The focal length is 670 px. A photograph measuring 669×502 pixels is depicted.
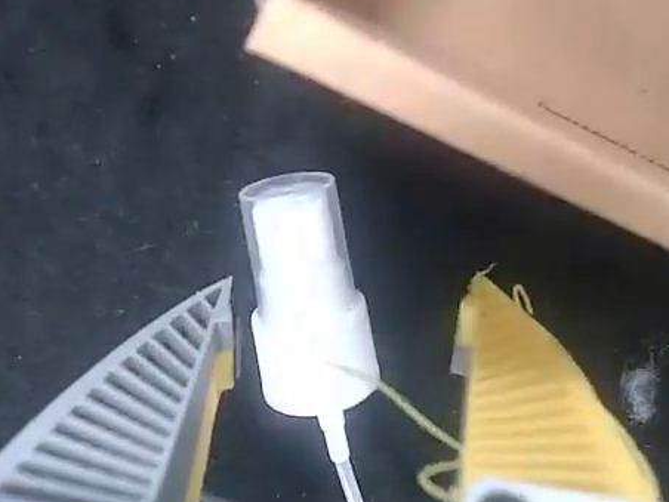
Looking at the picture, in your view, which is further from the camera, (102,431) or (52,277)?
(52,277)

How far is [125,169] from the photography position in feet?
0.42

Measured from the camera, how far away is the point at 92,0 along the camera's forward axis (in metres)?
0.12

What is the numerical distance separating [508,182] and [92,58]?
0.08 meters

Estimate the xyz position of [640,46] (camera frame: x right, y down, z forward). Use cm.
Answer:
(5.7, -3.8, 12.5)

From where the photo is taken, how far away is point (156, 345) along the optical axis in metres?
0.11

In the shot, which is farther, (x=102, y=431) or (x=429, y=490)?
(x=429, y=490)

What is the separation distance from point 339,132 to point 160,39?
3.8cm

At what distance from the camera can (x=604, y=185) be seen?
0.275 feet

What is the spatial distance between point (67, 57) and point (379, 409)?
9.7 cm

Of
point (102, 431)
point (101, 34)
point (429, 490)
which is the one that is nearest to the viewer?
point (102, 431)

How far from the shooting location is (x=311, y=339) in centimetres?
11.5

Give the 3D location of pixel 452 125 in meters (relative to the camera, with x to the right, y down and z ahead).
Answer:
(0.014, -0.015, 0.080)

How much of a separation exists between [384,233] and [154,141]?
0.05 m

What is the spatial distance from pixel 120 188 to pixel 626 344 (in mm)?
110

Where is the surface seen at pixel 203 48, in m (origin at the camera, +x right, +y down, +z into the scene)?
(-0.024, -0.038, 0.122)

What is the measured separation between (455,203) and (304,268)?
40mm

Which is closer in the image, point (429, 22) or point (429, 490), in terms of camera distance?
point (429, 22)

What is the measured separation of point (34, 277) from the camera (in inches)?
5.36

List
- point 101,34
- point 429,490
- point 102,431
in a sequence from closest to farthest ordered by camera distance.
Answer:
1. point 102,431
2. point 101,34
3. point 429,490

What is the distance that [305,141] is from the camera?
5.07 inches

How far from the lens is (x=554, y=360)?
10.8 cm

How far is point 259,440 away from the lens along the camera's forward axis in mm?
152
